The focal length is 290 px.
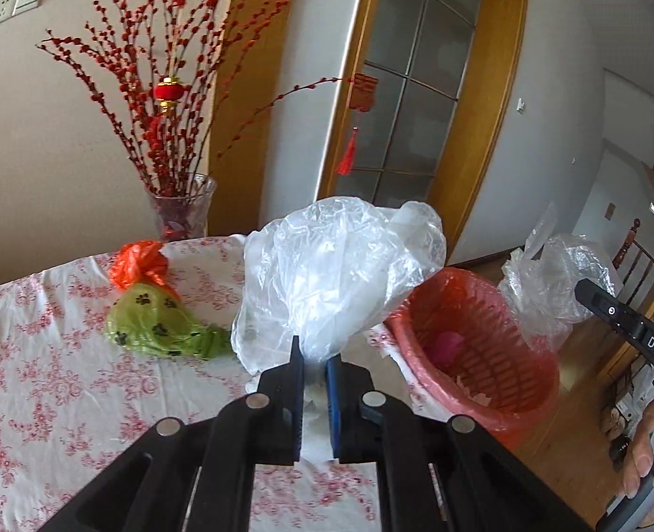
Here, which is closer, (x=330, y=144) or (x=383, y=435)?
(x=383, y=435)

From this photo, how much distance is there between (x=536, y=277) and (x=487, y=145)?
144.2 cm

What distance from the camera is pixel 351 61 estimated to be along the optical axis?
692 mm

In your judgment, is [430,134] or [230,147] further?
[430,134]

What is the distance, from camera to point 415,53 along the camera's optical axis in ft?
3.50

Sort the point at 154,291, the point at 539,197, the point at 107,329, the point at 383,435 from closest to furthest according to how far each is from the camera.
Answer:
the point at 383,435 → the point at 107,329 → the point at 154,291 → the point at 539,197

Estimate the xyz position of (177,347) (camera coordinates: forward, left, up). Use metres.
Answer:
(0.223, 0.131, -0.071)

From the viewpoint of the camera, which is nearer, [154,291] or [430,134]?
[154,291]

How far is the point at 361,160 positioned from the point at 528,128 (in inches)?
48.18

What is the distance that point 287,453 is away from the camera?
63 millimetres

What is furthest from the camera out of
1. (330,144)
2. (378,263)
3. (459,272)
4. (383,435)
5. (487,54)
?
(487,54)

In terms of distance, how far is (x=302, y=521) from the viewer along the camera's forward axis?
0.474ft

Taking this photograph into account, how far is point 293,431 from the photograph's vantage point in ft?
0.23

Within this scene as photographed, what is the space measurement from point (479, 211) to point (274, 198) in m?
1.34

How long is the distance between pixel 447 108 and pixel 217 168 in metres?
1.34

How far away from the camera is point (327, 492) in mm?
168

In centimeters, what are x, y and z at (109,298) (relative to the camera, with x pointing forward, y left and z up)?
(25.8, 24.6, -3.5)

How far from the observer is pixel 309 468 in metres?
0.18

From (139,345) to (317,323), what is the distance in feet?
0.68

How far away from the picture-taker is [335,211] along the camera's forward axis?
0.365ft

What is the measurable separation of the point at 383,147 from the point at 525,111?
1015 mm

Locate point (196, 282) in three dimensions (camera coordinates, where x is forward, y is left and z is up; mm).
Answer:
(321, 155, -20)

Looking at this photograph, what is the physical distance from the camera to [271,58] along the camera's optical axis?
583 mm
